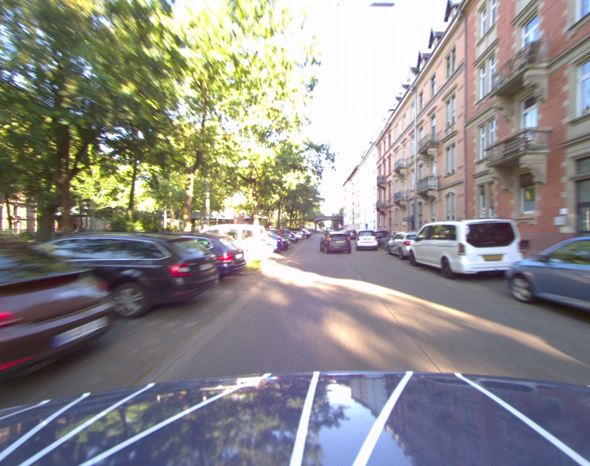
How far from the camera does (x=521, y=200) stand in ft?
41.9

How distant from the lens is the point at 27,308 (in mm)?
2895

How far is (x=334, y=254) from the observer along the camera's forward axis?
59.3 ft

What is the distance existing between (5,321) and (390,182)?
39.0 meters

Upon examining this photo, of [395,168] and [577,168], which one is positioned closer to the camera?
[577,168]

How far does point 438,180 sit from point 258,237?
17.0 meters

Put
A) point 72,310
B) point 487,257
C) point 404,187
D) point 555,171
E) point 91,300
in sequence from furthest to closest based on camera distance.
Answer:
point 404,187 → point 555,171 → point 487,257 → point 91,300 → point 72,310

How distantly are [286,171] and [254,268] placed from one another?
15356 millimetres

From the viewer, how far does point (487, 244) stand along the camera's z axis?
7.51 metres

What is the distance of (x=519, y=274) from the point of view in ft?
17.8

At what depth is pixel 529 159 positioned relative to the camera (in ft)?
36.2

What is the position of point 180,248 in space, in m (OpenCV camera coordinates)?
(-2.23, 0.30, 5.66)

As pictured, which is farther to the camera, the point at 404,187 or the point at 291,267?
the point at 404,187

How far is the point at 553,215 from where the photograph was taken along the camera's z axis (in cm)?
1068

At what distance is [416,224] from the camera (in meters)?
26.9

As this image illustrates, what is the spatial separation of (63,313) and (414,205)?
2957 centimetres

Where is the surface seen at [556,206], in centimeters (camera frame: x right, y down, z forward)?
(1086, -110, 1055)

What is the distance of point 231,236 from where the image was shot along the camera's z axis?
1348cm

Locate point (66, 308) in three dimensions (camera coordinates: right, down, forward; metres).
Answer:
(-2.51, 0.83, 3.27)

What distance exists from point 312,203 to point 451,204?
88.3 feet

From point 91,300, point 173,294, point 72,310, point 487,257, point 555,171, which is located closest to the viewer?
point 72,310

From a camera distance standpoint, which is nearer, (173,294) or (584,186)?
(173,294)

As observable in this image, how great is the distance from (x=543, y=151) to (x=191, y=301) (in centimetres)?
1448
